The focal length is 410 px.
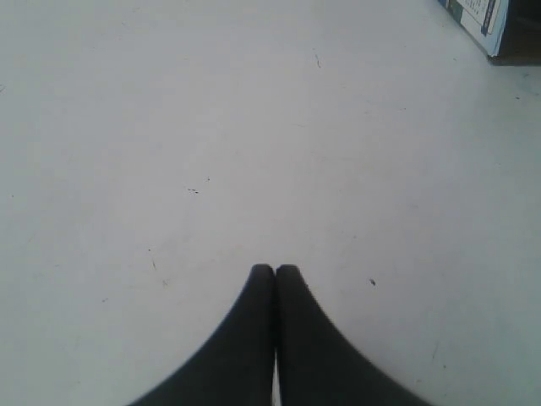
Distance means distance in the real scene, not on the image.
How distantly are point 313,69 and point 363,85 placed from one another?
0.06 m

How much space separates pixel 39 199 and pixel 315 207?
0.21 metres

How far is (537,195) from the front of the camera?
1.009 feet

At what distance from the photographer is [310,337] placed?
0.08 m

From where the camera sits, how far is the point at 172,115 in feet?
1.28

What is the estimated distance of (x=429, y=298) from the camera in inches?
9.79

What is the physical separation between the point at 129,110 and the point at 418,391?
1.078 feet

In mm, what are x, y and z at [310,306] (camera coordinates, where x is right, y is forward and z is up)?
(9, 91, -27)

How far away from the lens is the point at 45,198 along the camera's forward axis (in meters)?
0.32

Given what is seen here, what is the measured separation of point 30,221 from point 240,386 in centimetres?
29.0

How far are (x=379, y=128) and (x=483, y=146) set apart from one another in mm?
86

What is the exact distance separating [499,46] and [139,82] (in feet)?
1.20

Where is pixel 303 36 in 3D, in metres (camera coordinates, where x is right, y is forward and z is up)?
(0.041, 0.496, 0.175)

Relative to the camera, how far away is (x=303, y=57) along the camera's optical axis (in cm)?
46.3

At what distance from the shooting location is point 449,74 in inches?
16.93

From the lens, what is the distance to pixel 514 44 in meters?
0.42

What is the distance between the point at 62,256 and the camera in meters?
0.28

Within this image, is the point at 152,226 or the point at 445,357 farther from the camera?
the point at 152,226

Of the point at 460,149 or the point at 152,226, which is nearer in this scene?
the point at 152,226

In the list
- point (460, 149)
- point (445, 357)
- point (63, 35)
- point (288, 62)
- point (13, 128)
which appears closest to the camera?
point (445, 357)

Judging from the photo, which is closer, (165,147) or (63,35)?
(165,147)

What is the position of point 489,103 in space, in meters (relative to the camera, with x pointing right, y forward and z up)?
(0.206, 0.393, 0.075)

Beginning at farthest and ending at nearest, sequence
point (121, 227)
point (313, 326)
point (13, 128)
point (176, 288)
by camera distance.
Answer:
point (13, 128)
point (121, 227)
point (176, 288)
point (313, 326)
